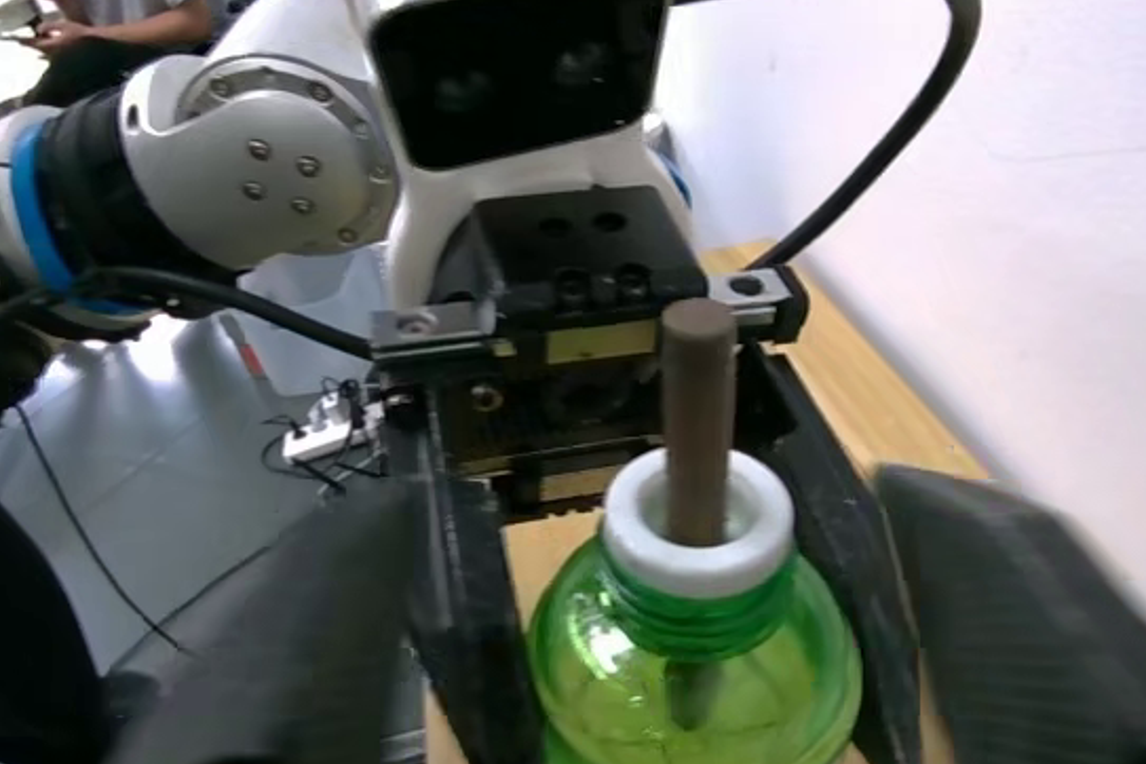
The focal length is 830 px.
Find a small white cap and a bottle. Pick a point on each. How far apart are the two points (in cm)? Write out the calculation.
Small white cap: pixel (731, 568), depth ≈ 9.1 cm
Bottle: pixel (697, 670), depth ≈ 9.9 cm
Difference in the image plane ≈ 1.4 cm
Depth difference = 9.9 - 9.1 = 0.8 cm
Distance = sqrt(difference in the image plane^2 + depth difference^2) = sqrt(1.4^2 + 0.8^2) = 1.6 cm
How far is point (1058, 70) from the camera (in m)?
0.336
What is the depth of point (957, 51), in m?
0.183
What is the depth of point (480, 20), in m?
0.111
